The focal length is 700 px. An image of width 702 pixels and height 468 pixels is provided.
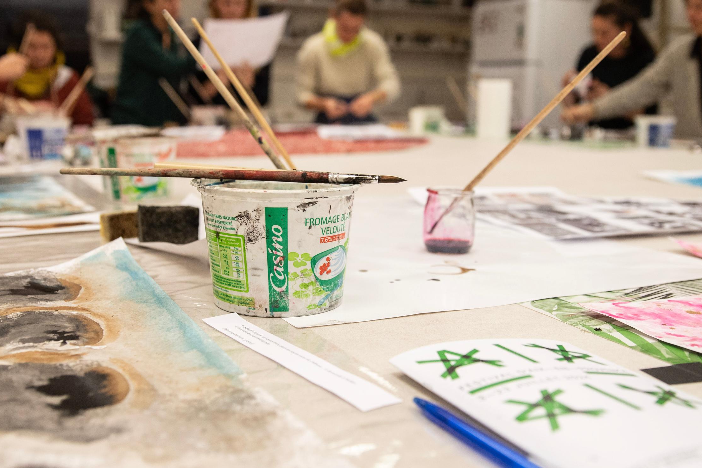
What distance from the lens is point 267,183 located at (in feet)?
2.30

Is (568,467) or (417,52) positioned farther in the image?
(417,52)

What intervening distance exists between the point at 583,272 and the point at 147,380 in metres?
0.52

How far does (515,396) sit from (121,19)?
5.96m

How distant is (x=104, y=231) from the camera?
0.90 metres

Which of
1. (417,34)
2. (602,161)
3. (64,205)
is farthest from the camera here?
(417,34)

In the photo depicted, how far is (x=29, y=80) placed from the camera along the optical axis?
357 centimetres

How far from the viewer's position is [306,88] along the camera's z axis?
3644mm

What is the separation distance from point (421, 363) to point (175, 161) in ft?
3.41

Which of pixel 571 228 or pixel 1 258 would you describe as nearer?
pixel 1 258

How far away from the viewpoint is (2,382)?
1.55 ft

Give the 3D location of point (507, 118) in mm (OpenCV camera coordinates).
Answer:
(586, -432, 2673)

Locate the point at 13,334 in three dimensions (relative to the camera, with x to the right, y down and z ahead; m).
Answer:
(-0.28, 0.08, 0.57)

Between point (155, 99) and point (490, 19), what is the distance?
3900 mm

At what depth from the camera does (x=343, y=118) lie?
3.31 m

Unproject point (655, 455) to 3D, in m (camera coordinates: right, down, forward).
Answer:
(0.16, 0.12, 0.37)

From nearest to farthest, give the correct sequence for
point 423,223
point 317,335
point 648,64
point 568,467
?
point 568,467
point 317,335
point 423,223
point 648,64

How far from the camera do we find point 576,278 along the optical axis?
78cm

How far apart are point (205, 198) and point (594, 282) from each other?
0.43 metres

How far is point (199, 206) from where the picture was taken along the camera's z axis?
101cm

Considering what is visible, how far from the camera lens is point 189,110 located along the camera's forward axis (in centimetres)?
305

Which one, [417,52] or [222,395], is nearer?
[222,395]

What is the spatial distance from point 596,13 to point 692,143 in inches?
48.6
